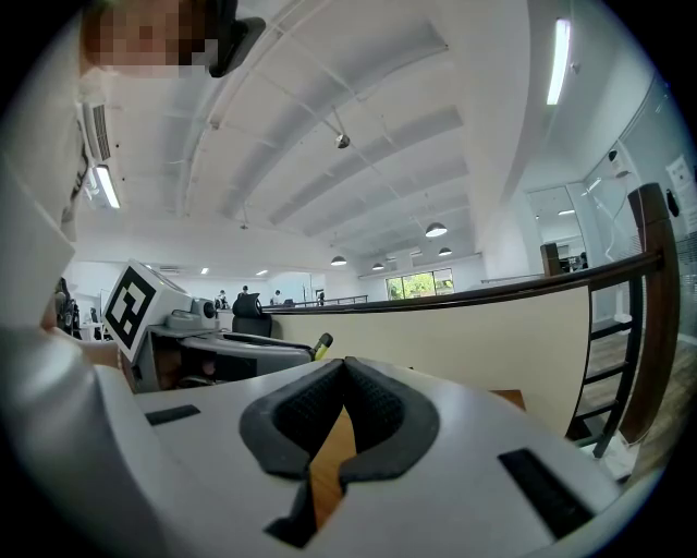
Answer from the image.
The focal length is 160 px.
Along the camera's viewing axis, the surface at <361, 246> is 5.96 m out.
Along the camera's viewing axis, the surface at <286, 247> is 5.18 m out.
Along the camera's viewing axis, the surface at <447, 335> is 0.46 m out.
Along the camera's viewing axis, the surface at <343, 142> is 1.68 m out.
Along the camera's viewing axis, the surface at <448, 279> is 5.24 m out.
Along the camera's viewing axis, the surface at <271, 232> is 4.95 m out.
